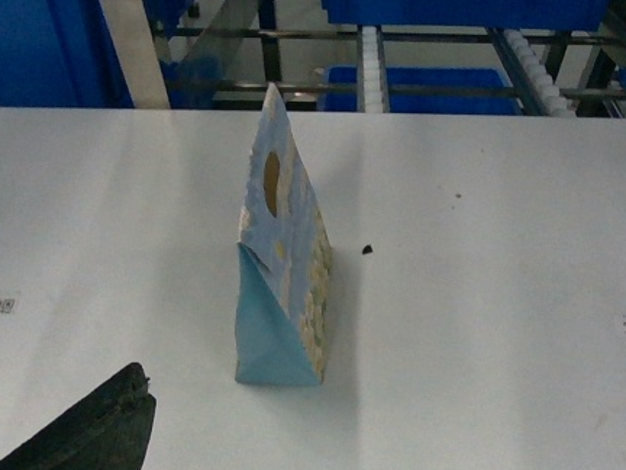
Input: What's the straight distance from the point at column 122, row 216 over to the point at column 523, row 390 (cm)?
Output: 34.0
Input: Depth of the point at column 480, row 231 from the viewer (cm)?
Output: 46.3
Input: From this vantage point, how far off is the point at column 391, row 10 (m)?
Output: 0.903
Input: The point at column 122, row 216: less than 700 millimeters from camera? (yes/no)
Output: Yes.
